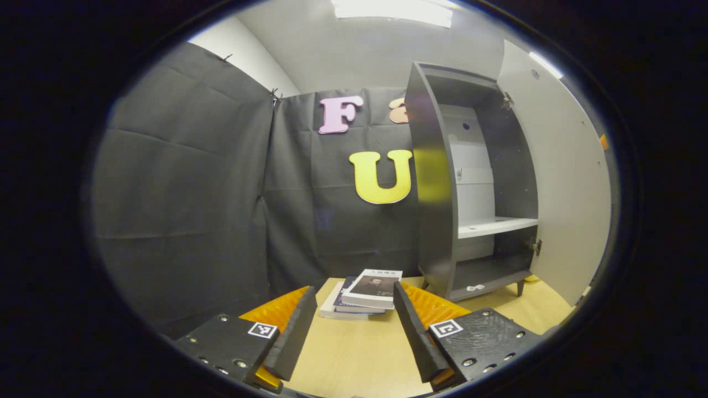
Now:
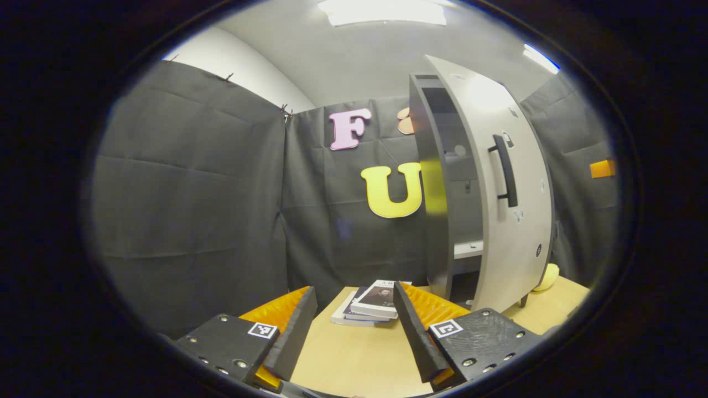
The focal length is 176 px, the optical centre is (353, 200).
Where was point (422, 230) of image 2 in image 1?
[412, 218]
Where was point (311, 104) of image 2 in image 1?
[297, 91]
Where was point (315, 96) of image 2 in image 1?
[303, 83]
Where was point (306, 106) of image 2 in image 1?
[293, 92]
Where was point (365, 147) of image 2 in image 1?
[354, 133]
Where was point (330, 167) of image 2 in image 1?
[317, 150]
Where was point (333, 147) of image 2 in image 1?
[321, 130]
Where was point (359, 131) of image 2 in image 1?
[350, 117]
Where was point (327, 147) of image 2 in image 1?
[316, 130]
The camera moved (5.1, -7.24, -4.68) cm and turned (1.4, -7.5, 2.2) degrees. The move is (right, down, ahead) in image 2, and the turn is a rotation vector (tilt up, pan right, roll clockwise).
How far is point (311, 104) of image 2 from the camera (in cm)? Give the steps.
Match in image 1: (297, 91)
Lens distortion: too large to triangulate
Depth ≈ 245.5 cm
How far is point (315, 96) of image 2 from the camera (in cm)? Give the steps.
Match in image 1: (303, 83)
Lens distortion: too large to triangulate
Depth ≈ 236.8 cm
